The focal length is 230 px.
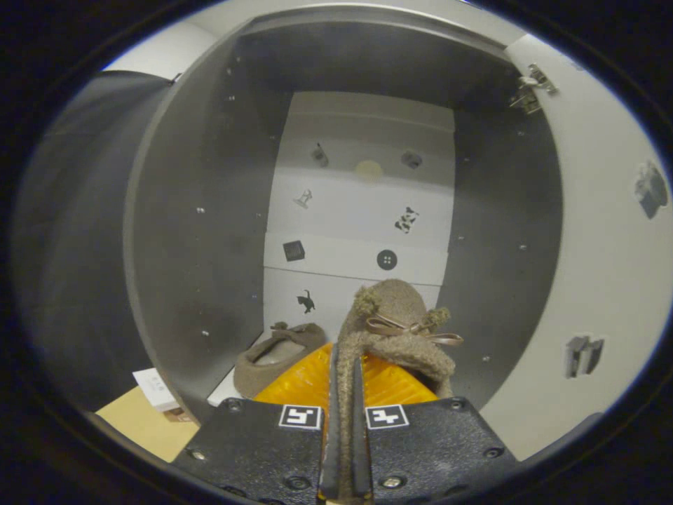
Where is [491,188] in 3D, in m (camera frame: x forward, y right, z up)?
(0.260, 0.217, 0.107)

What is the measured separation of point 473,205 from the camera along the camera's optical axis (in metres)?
0.31

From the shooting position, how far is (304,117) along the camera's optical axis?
0.40 meters

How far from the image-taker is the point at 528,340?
0.14 metres

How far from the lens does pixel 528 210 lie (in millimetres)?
175

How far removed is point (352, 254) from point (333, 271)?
5.0cm

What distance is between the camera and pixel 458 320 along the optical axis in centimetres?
30.6

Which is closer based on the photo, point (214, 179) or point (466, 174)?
point (214, 179)

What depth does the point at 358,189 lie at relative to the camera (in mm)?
407

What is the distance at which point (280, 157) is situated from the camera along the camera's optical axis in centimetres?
40.7

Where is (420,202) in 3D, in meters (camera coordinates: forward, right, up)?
(0.401, 0.157, 0.109)

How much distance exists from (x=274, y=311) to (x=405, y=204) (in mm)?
350

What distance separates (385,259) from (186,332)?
34.2cm

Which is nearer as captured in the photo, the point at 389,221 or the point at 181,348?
the point at 181,348

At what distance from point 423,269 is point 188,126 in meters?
0.43

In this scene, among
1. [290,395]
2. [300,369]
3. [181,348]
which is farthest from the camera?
[181,348]

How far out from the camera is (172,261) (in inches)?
7.02

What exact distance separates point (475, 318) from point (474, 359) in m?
0.07

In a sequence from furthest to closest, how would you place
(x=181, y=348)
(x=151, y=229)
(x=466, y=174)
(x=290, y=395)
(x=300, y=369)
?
1. (x=466, y=174)
2. (x=181, y=348)
3. (x=151, y=229)
4. (x=300, y=369)
5. (x=290, y=395)

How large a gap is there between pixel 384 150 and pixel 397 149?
27mm

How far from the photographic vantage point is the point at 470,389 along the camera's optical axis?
20.5 centimetres

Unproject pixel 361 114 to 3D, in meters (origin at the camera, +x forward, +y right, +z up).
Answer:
(0.393, 0.049, 0.328)
